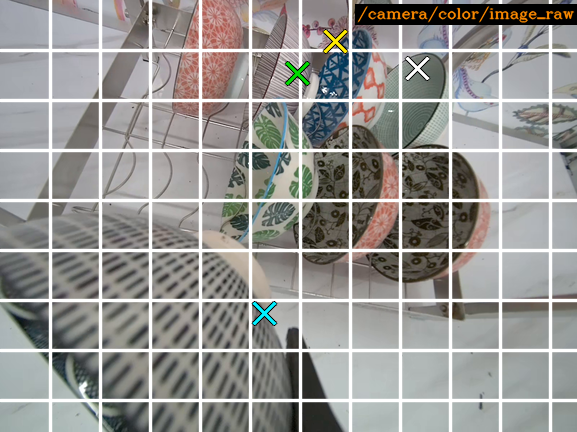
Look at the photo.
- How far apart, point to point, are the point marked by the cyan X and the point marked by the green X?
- 207 mm
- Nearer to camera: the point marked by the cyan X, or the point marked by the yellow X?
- The point marked by the cyan X
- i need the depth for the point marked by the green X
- 216 mm
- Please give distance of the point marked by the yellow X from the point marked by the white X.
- 173 mm
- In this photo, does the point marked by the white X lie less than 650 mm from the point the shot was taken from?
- Yes
